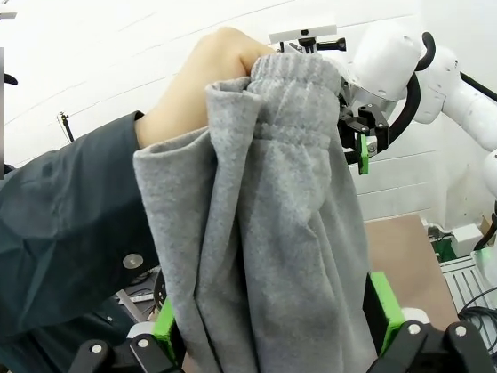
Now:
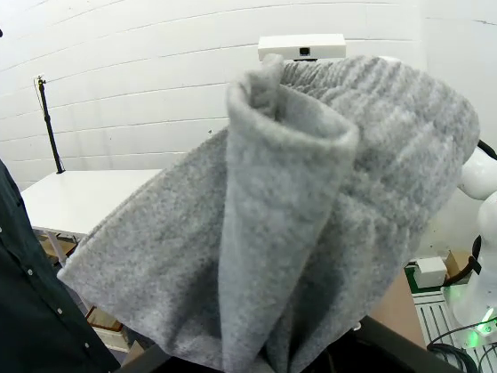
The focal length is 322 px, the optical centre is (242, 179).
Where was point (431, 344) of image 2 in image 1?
[465, 307]
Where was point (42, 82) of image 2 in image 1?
[65, 117]
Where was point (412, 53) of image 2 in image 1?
[414, 27]
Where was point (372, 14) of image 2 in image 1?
out of view
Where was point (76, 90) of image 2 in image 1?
[99, 118]
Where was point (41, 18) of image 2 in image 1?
[53, 55]
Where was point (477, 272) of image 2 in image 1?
out of view
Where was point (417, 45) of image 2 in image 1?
[417, 18]
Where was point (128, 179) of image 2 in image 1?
hidden
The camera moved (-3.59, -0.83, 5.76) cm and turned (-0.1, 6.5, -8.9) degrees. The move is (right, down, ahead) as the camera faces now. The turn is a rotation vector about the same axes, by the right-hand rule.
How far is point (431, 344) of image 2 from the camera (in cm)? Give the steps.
In image 1: (465, 307)
Lens distortion: too large to triangulate
Depth by eye ≈ 61.3 cm
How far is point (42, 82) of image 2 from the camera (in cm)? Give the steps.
In image 1: (65, 117)
Lens distortion: too large to triangulate
Depth by eye ≈ 146.7 cm
